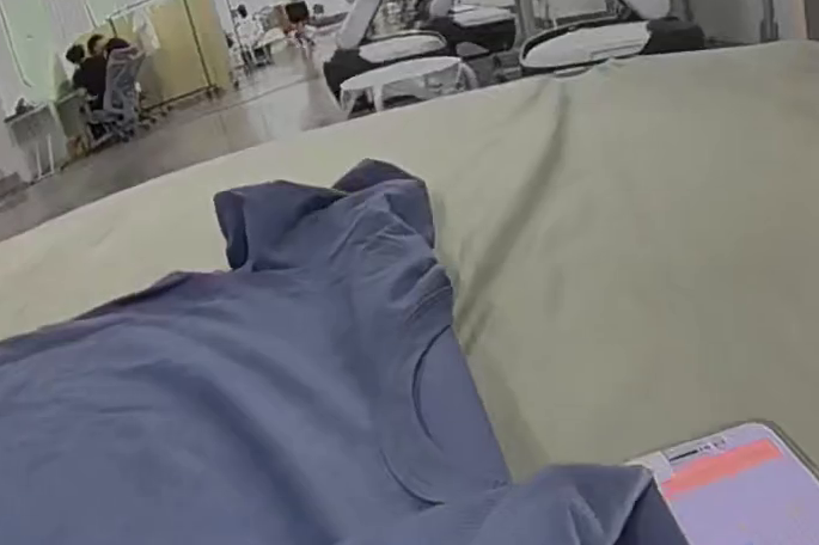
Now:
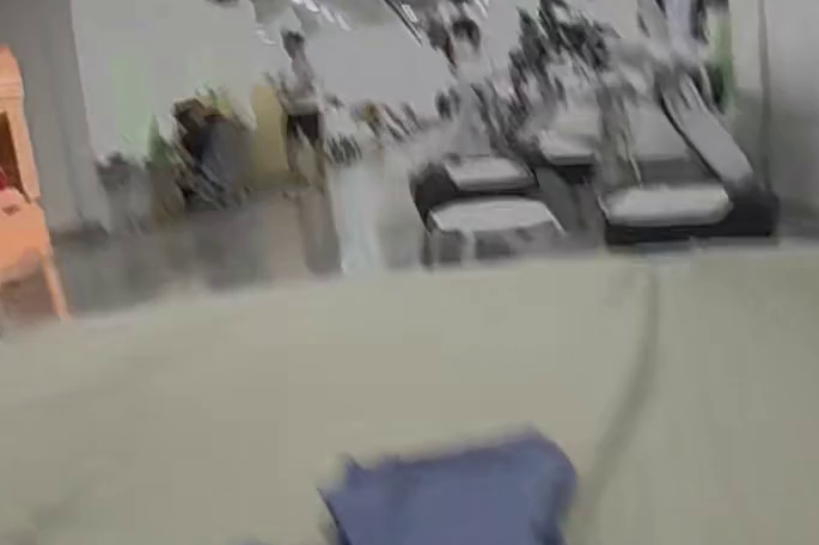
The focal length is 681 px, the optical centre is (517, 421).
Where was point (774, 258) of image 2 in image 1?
[691, 58]
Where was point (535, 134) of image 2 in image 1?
[447, 7]
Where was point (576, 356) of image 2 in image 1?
[484, 161]
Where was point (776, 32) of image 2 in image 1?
out of view
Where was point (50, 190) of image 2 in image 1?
out of view
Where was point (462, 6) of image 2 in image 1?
out of view
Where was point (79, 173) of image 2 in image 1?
out of view
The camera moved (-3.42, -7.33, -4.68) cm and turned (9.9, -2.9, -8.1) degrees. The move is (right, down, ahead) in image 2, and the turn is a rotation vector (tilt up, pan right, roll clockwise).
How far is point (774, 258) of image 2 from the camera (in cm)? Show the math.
In image 1: (691, 58)
Lens distortion: too large to triangulate
Depth by eye ≈ 104.5 cm
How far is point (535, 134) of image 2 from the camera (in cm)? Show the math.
In image 1: (447, 7)
Lens distortion: too large to triangulate
Depth by eye ≈ 503.0 cm
